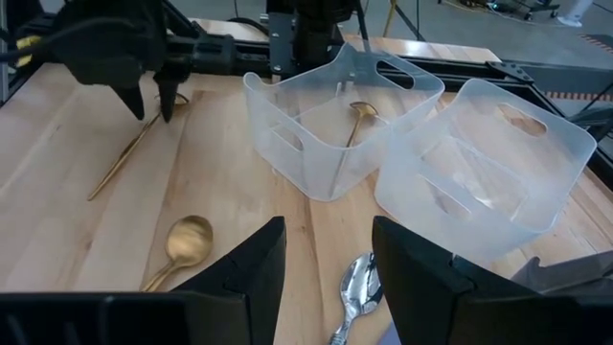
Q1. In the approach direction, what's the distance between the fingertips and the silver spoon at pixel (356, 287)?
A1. Looks like 0.104m.

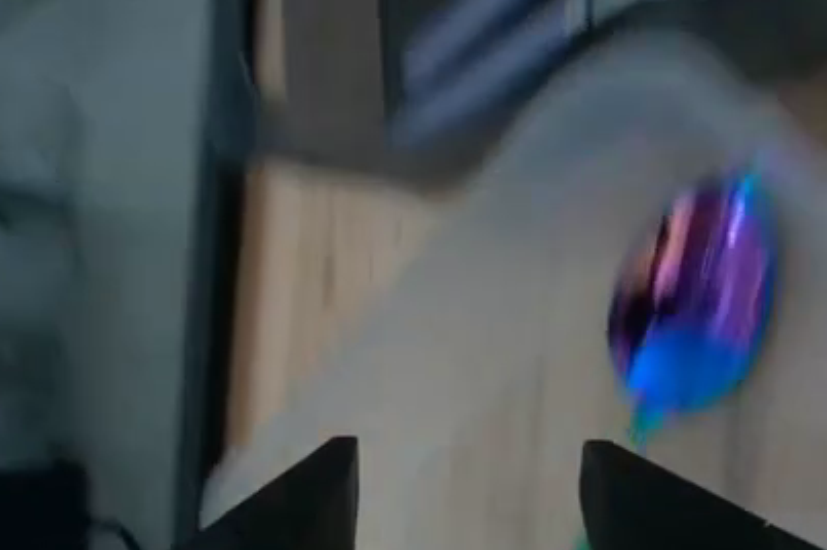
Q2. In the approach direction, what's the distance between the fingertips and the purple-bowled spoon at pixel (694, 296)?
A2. Looks like 0.078m.

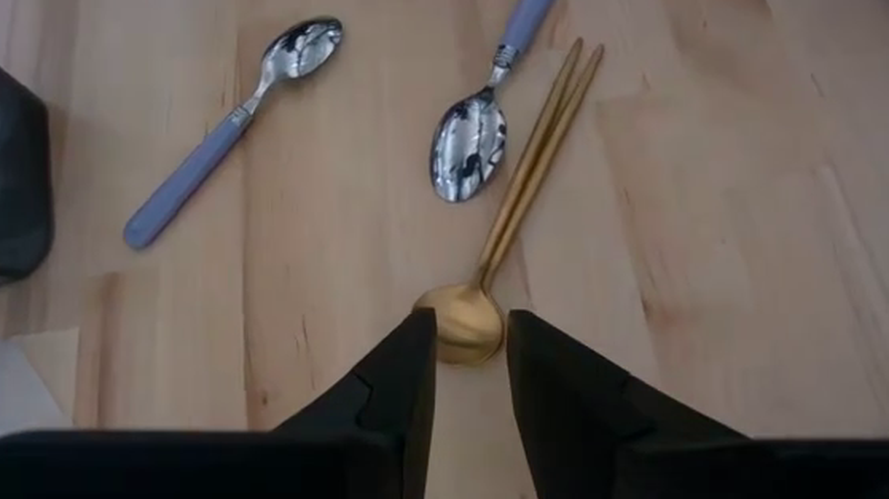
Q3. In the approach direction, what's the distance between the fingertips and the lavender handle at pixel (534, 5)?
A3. Looks like 0.198m.

